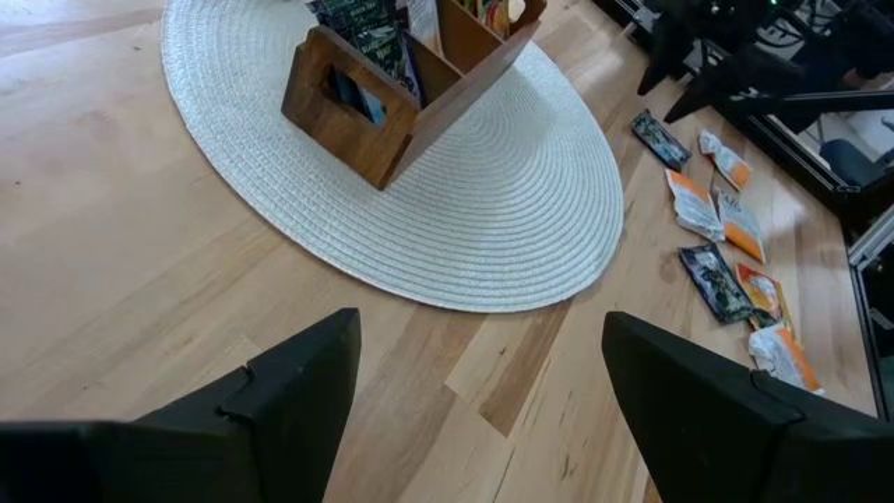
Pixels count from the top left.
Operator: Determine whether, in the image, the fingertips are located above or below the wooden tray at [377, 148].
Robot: In the image, the fingertips are below the wooden tray at [377, 148].
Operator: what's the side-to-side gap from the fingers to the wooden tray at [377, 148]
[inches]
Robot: Approximately 2.1 inches to the left.
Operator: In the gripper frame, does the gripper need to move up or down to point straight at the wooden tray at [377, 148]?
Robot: You'd move up.
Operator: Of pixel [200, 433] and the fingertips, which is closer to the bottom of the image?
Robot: Pixel [200, 433] is nearer the bottom of the image than the fingertips.
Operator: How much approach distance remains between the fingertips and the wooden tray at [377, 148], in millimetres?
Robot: Approximately 174 millimetres.
